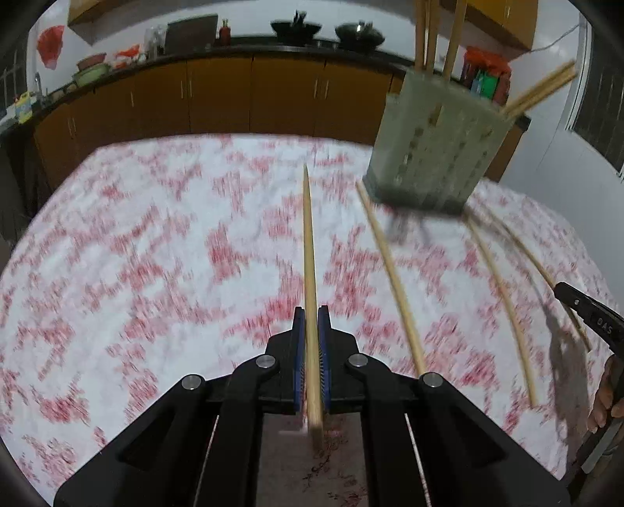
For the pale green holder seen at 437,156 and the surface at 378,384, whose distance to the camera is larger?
the pale green holder seen at 437,156
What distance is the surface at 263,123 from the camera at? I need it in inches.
48.5 inches
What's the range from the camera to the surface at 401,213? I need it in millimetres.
244 millimetres
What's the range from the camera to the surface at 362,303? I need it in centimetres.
16.4 centimetres
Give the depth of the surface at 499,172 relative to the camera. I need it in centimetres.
143.1 centimetres
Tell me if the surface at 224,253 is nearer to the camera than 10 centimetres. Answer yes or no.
no
